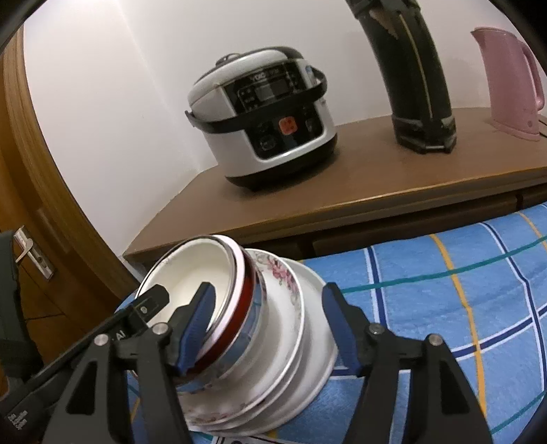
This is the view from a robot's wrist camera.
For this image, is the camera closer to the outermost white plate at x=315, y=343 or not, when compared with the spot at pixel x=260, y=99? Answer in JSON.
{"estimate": true}
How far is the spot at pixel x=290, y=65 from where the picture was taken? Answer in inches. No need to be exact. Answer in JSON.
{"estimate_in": 9}
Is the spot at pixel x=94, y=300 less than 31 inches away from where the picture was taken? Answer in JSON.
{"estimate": true}
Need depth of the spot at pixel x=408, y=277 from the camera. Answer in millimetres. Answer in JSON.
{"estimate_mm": 164}
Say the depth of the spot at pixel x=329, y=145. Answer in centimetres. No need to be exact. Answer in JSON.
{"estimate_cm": 30}
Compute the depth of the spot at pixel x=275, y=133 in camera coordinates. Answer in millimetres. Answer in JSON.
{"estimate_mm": 262}
